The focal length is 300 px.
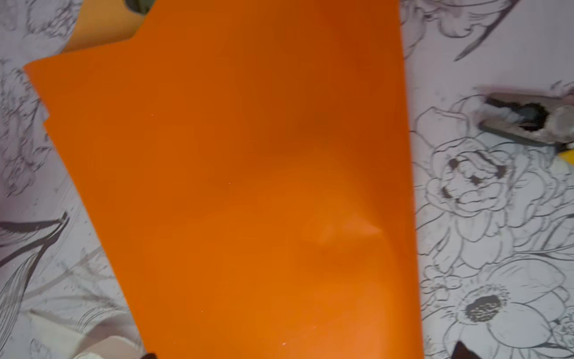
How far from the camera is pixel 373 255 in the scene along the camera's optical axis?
190 millimetres

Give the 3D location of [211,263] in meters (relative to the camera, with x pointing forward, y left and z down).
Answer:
(0.234, 0.058, 0.062)

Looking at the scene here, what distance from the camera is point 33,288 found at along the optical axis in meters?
0.32

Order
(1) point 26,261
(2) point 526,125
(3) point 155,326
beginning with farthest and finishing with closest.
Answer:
1. (1) point 26,261
2. (3) point 155,326
3. (2) point 526,125

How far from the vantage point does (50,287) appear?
31.0 cm

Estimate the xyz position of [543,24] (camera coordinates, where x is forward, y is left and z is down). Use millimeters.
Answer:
(185, -163, -92)

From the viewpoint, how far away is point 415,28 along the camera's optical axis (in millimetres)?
211

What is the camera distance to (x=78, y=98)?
266 mm

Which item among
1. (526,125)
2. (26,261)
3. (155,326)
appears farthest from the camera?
(26,261)

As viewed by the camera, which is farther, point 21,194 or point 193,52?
point 21,194

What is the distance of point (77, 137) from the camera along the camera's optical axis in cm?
26.6

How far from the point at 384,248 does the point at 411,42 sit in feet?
0.45

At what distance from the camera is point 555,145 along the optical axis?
178 millimetres

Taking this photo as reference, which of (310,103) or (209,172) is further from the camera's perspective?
(209,172)

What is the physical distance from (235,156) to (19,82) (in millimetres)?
267

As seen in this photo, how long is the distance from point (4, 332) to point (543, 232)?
50.1cm

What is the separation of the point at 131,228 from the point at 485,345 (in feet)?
0.91

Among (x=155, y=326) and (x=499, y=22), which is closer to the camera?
(x=499, y=22)

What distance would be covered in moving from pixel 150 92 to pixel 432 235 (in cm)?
24.0

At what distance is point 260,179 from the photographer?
225 mm

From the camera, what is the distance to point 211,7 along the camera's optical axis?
22.8 cm

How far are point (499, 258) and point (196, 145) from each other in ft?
0.76

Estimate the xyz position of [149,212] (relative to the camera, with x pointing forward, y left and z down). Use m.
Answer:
(0.250, 0.111, 0.026)
